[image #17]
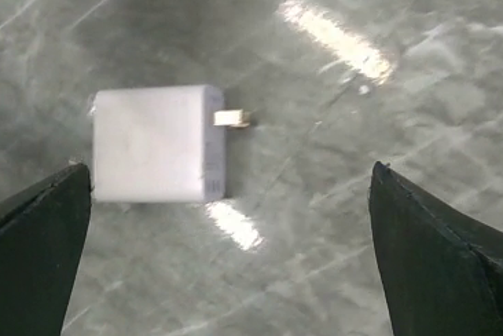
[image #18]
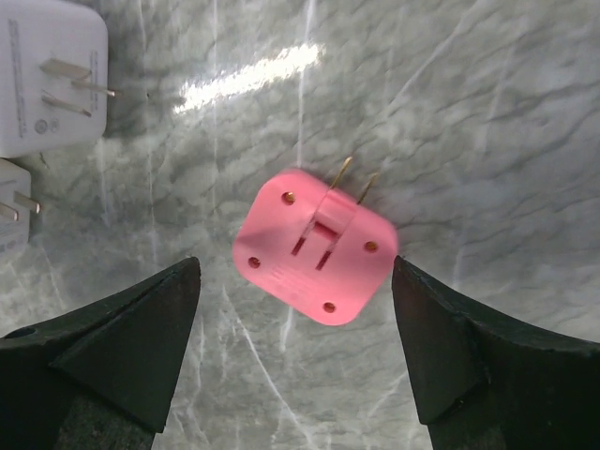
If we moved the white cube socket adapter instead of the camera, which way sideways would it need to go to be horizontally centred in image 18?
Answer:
right
